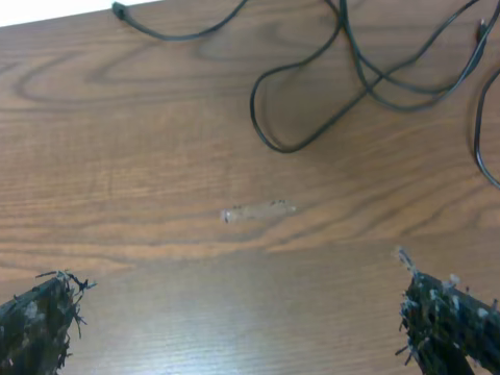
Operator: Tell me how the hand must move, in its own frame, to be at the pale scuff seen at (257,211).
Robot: right by 1.2 in / down by 4.3 in / forward by 10.1 in
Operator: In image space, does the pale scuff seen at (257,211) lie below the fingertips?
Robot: no
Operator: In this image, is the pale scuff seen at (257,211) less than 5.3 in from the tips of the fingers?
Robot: no
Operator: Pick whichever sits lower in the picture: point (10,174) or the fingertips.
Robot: the fingertips
